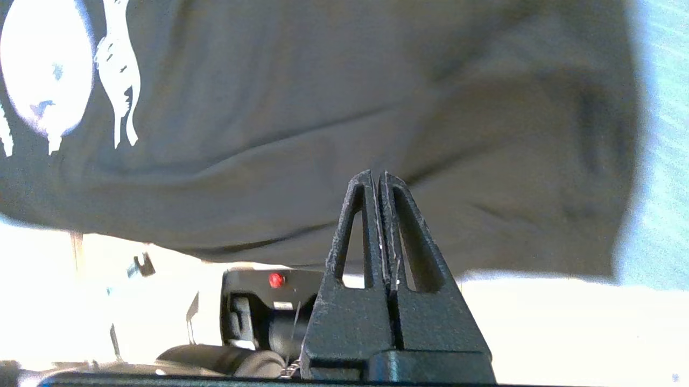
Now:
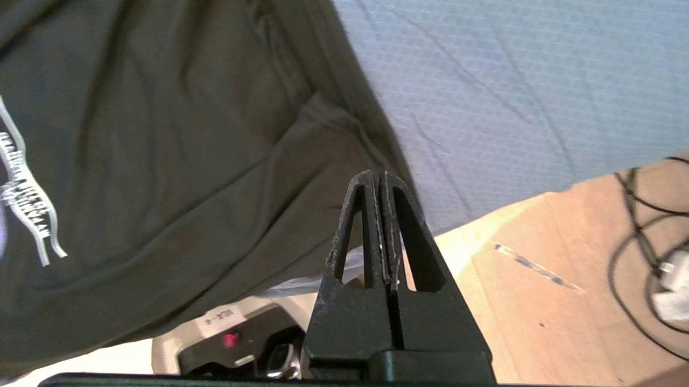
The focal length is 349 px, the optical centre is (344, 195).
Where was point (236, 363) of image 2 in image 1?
[274, 305]
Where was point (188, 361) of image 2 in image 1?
[231, 280]
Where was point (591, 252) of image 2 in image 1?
out of view
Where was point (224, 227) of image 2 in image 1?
[317, 176]
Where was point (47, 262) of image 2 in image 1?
[118, 142]
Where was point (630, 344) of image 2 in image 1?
out of view
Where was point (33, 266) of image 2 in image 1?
[105, 141]
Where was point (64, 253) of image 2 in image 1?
[135, 138]
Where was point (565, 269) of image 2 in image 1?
out of view
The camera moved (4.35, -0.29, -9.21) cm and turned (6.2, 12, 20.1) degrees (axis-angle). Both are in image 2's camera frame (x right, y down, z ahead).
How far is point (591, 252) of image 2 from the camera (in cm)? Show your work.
Match in image 1: out of view, so can't triangulate
Depth ≈ 76.9 cm
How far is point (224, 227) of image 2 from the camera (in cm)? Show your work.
Match in image 1: (317, 176)
Lens distortion: small
Corrected for the turn = (317, 176) rotated by (-6.2, -12, -20.1) degrees = (244, 237)
Parallax in x = 244 - 224 = 20 px
Pixels from centre = 244 - 344 = -100 px
Depth = (focal length * move right - pixels from centre * move ahead) / parallax = (349 * 4.35 - (-100) * (-9.21)) / 20 = (1518.15 - 921) / 20 = 597.15 / 20 = 29.9 cm
